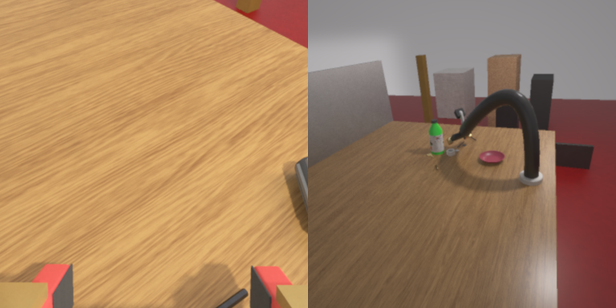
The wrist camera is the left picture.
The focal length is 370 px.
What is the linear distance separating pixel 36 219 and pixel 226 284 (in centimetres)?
11.3

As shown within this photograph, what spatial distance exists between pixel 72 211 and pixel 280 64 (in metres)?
0.25

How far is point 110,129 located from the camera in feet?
0.90

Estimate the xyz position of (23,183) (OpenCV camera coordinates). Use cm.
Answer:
(-8.2, 1.8, 23.4)

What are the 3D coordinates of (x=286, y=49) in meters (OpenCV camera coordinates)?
(0.134, -0.107, 0.377)

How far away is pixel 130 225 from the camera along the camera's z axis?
219 mm

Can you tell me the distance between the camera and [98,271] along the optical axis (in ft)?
0.65

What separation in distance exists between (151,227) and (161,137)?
0.256 ft

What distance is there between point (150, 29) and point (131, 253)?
0.838ft

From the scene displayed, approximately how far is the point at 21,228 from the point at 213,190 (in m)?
0.12

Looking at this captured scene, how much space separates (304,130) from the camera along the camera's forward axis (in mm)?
291

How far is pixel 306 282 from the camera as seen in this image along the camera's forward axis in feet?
0.66

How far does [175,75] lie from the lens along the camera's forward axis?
0.33 metres

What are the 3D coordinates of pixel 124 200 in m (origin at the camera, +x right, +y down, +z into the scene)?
(-0.018, 0.029, 0.231)

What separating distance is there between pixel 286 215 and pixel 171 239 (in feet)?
0.25

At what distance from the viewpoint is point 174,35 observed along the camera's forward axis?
1.242ft

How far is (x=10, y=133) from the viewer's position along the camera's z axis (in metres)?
0.26

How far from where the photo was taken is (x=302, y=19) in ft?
7.54
